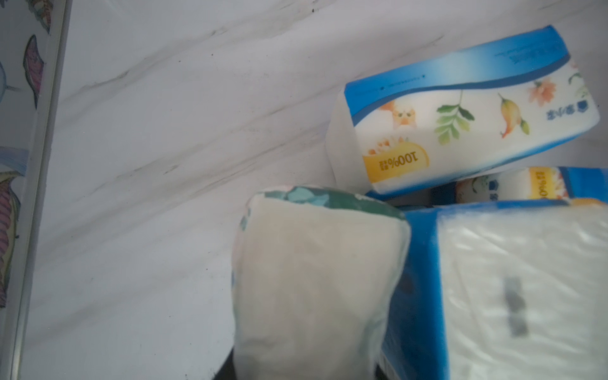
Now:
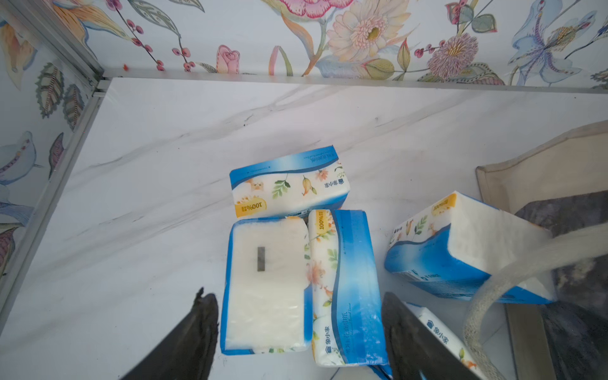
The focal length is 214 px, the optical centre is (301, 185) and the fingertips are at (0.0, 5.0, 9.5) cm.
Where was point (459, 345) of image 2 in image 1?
out of view
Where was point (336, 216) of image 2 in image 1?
[571, 181]
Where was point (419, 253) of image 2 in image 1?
out of view
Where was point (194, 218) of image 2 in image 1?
[253, 169]
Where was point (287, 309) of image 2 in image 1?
out of view
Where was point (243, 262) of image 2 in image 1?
[473, 311]
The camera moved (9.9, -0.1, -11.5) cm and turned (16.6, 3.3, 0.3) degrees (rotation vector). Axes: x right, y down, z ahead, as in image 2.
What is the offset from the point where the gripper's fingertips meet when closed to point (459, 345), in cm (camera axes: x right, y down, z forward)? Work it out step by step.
In image 1: out of view, so can't triangulate
Estimated depth: about 19.3 cm
Right of the camera: about 14.4 cm
Down from the camera: about 13.6 cm
From the fingertips = (right, down, depth) - fingertips = (14.4, 13.6, 19.3) - (0.0, 5.0, 9.5) = (14.4, 8.6, 9.8) cm
Between the fingers? no
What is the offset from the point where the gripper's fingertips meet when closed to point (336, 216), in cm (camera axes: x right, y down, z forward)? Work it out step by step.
In image 1: (571, 181)
Lens distortion: small
Without the rotation = (571, 181) rotated by (-16.6, -3.3, -0.3) degrees = (550, 241)
Disparity in x = 550 - 336 = 214 px
Pixels from centre = 550 - 301 = 249 px
Depth = (focal length * move right - pixels from centre * move ahead) / disparity = (214 * 9.9 - 249 * (-11.5)) / 214 = (2118.6 - (-2863.5)) / 214 = 4982.1 / 214 = 23.3 cm
Right of the camera: about 3.9 cm
Down from the camera: about 3.2 cm
From the fingertips = (right, down, depth) - fingertips = (3.9, 3.2, 23.3) - (0.0, 5.0, 9.5) = (3.9, -1.8, 13.8) cm
Between the fingers? no
